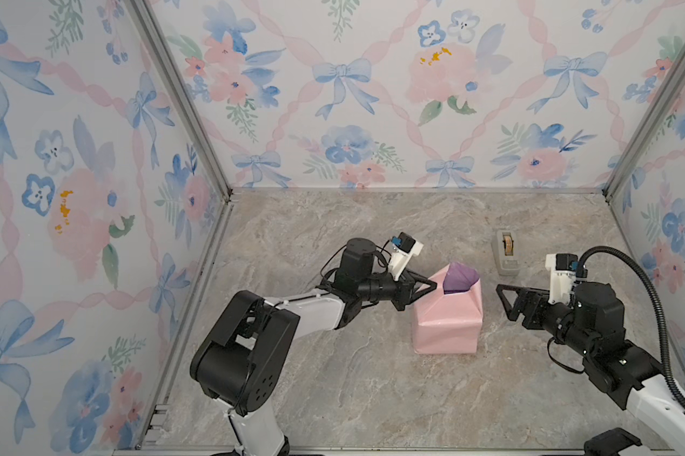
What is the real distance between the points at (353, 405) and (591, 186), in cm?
98.7
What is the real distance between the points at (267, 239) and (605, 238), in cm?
94.7
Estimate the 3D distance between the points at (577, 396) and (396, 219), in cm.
63.3
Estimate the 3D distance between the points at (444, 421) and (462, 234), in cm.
50.9
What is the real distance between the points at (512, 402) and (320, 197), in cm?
76.9
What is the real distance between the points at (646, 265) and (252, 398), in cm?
108.8
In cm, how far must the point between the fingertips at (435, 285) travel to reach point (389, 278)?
11.9
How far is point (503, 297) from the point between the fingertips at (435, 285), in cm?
16.2
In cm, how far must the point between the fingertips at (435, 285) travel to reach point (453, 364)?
18.8
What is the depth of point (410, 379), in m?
0.88
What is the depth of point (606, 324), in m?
0.59
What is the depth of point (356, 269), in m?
0.74
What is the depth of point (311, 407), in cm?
84.2
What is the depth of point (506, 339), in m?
0.94
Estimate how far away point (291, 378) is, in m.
0.88
